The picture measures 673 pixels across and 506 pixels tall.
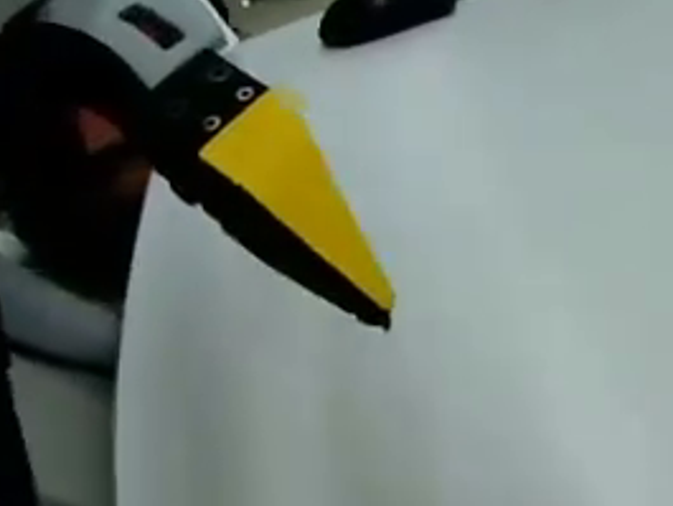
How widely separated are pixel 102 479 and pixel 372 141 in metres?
0.24

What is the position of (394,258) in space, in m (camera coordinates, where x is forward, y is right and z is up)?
(0.254, 0.028, -0.002)

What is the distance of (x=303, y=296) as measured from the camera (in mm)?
260

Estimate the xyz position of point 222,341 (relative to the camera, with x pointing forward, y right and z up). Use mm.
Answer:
(261, -58, -41)

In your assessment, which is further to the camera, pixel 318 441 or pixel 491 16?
pixel 491 16

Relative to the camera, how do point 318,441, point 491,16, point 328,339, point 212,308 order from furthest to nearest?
point 491,16 > point 212,308 > point 328,339 > point 318,441

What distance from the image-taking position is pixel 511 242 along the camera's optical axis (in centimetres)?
23.7

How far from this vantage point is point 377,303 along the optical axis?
0.09 metres

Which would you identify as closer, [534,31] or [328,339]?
[328,339]

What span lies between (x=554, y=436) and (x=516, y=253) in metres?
0.09

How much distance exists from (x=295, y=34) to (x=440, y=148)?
9.21 inches

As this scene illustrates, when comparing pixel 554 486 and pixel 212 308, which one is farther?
pixel 212 308

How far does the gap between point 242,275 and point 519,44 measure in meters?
0.24

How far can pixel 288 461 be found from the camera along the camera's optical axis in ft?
0.69

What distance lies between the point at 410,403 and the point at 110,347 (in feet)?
0.61

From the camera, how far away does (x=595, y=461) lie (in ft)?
0.54

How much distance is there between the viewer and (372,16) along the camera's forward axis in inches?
15.51

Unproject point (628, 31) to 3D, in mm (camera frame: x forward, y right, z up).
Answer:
(325, 193, 168)

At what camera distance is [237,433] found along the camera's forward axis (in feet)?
0.74

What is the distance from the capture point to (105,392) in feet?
0.93

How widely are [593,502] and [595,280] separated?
0.315 ft

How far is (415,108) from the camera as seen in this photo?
32.6 centimetres

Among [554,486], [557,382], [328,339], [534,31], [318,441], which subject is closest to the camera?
[554,486]
